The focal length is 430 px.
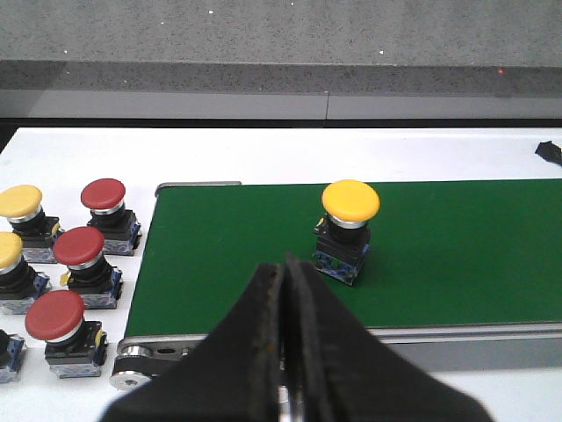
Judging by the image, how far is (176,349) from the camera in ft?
0.975

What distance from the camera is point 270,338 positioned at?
73 mm

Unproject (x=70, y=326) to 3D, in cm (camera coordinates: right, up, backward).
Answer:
(-14.5, -9.2, -29.8)

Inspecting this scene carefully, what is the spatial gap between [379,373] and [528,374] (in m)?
0.362

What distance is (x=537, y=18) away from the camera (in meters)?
0.636

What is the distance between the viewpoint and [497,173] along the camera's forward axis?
526mm

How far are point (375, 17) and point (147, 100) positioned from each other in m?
0.344

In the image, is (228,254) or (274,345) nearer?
(274,345)

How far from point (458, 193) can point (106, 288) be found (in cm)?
32.7

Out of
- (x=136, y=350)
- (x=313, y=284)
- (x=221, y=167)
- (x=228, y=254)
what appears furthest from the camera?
(x=221, y=167)

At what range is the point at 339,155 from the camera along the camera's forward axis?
0.550m

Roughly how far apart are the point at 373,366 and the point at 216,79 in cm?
51.0

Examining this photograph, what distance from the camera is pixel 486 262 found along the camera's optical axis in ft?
1.126

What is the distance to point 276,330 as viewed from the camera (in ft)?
0.261

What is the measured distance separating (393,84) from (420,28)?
11.7cm

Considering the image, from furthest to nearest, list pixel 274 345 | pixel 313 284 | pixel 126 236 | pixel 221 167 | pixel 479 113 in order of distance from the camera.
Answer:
pixel 479 113 → pixel 221 167 → pixel 126 236 → pixel 313 284 → pixel 274 345

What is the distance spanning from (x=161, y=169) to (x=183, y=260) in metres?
0.211

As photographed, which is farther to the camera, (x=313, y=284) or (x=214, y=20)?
(x=214, y=20)

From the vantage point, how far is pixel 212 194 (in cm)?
39.7

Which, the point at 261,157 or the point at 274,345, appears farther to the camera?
the point at 261,157

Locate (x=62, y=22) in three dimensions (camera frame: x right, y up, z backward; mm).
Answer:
(-299, 230, -593)

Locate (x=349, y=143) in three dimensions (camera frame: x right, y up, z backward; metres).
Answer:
(0.089, 0.063, -0.567)

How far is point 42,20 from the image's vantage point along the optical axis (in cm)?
59.4
